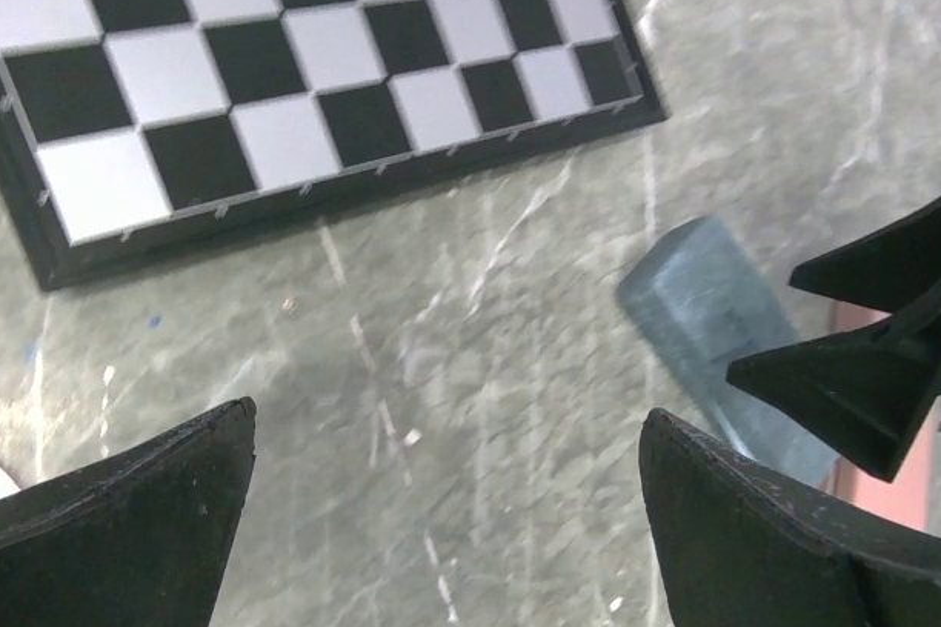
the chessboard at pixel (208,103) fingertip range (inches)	7.4
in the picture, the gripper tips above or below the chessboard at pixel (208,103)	below
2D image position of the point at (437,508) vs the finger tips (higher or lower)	lower
